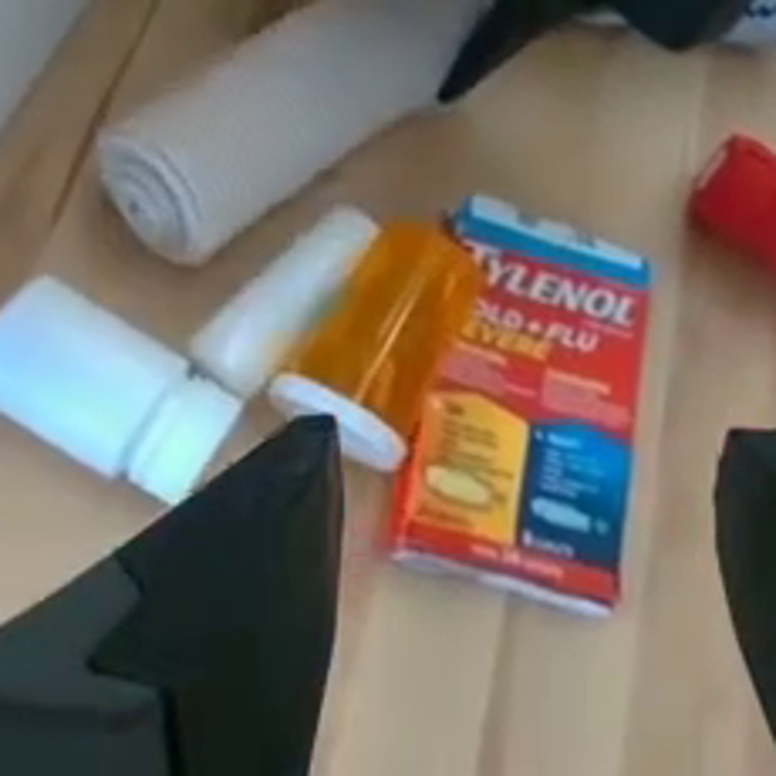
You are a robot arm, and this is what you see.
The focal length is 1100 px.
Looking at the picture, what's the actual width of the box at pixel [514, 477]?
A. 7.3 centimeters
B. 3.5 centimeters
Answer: A
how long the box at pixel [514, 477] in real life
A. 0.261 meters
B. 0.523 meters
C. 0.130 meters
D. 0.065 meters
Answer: C
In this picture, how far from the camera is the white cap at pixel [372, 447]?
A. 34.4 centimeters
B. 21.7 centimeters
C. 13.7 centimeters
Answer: A
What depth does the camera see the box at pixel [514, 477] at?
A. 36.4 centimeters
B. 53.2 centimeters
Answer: A
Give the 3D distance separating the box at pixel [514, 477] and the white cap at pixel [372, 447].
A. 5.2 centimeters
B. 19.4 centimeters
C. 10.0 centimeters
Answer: A
